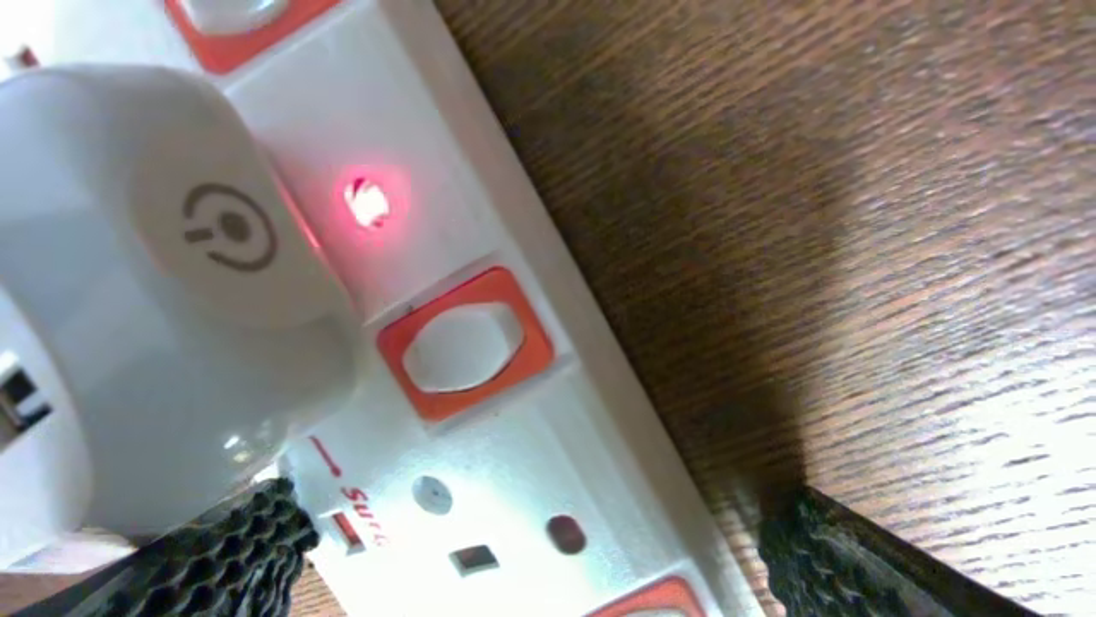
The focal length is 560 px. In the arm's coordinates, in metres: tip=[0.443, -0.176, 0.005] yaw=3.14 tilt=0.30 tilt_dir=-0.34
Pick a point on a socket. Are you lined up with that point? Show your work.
Socket: pixel (516, 448)
Spot straight below the gripper: (541, 511)
Gap right in the picture ≈ -0.001 m
Gap up in the picture ≈ 0.019 m
Picture right, in the arm's axes = (cos(yaw), sin(yaw)) = (cos(3.14), sin(3.14)) = (-1.000, 0.002)
Picture up, in the arm's axes = (-sin(yaw), cos(yaw)) = (-0.002, -1.000)
Move = gap right × picture right + gap up × picture up = -0.001 × (-1.000, 0.002) + 0.019 × (-0.002, -1.000) = (0.001, -0.019) m
Goal = tip + move = (0.443, -0.176) + (0.001, -0.019) = (0.444, -0.195) m
Distance to move = √(0.001² + (-0.019)²) = 0.019 m
Lined up (within 0.02 m)? 0.019 < 0.02, so yes
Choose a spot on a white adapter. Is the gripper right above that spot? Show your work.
White adapter: pixel (156, 257)
Spot straight below the gripper: (541, 511)
Gap right in the picture ≈ -0.022 m
Gap up in the picture ≈ 0.052 m
Picture right, in the arm's axes = (cos(yaw), sin(yaw)) = (cos(3.14), sin(3.14)) = (-1.000, 0.002)
Picture up, in the arm's axes = (-sin(yaw), cos(yaw)) = (-0.002, -1.000)
Move = gap right × picture right + gap up × picture up = -0.022 × (-1.000, 0.002) + 0.052 × (-0.002, -1.000) = (0.022, -0.052) m
Goal = tip + move = (0.443, -0.176) + (0.022, -0.052) = (0.465, -0.228) m
Distance to move = √(0.022² + (-0.052)²) = 0.056 m
Lined up (within 0.02 m)? 0.056 ≥ 0.02, so no
